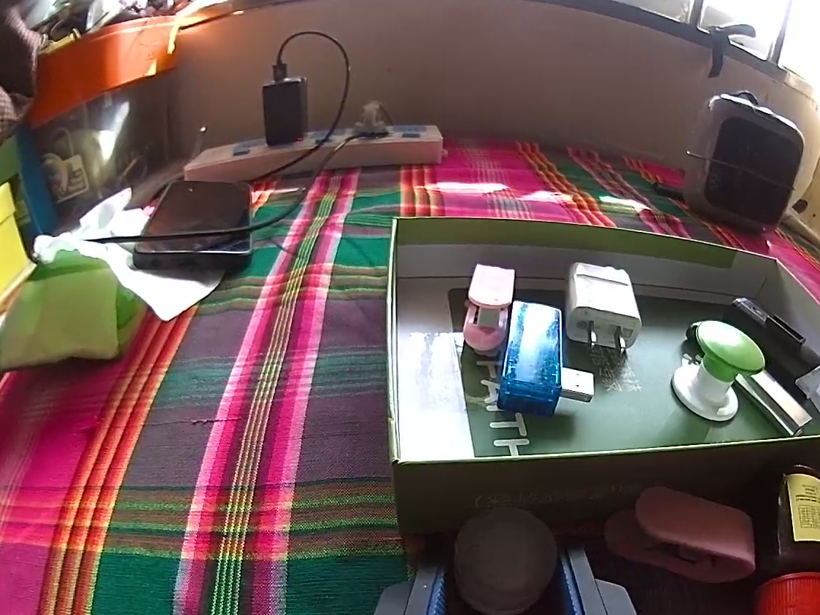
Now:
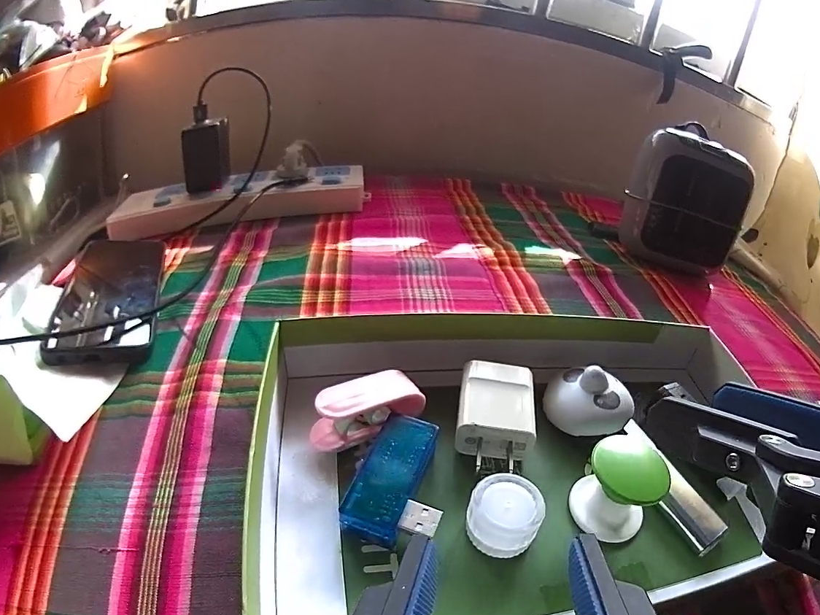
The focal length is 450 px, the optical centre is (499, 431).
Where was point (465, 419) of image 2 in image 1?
[578, 304]
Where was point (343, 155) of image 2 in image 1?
[415, 118]
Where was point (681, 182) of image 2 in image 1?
[738, 143]
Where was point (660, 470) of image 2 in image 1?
[755, 349]
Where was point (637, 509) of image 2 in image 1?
[733, 395]
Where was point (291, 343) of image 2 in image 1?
[406, 242]
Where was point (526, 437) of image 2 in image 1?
[633, 323]
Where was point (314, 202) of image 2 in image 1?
[395, 153]
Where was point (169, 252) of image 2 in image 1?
[254, 192]
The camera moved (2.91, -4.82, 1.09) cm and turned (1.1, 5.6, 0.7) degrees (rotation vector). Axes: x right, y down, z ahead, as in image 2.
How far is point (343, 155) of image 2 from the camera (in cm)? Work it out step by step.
In image 1: (415, 118)
Lens distortion: too large to triangulate
Depth ≈ 43.7 cm
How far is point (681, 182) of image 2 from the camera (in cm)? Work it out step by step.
In image 1: (738, 143)
Lens distortion: too large to triangulate
Depth ≈ 33.0 cm
